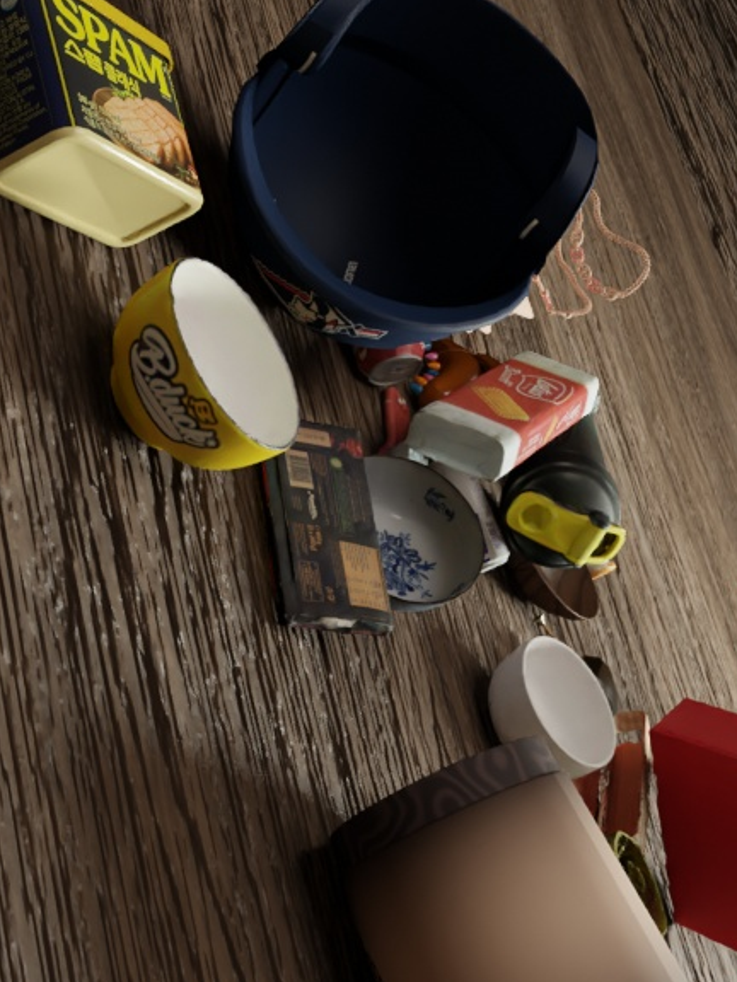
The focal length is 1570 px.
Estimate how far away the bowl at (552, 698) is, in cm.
114.2
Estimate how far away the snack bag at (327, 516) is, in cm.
95.7
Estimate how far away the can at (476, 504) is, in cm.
122.7
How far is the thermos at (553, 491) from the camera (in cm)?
128.6
